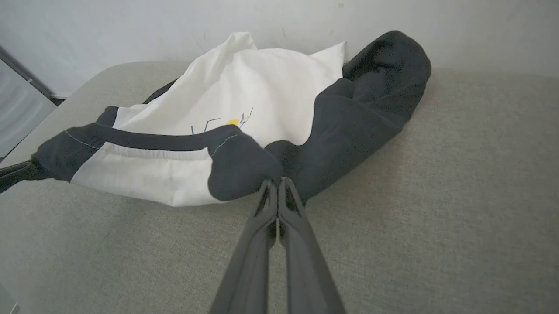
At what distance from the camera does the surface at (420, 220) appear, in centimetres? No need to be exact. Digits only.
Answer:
18
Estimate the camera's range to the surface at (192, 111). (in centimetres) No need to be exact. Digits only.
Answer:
31
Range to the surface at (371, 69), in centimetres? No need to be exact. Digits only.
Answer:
31
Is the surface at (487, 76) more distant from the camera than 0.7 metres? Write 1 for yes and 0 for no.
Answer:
0
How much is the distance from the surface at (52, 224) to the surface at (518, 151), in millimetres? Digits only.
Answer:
544
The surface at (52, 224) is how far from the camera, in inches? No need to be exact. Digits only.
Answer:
10
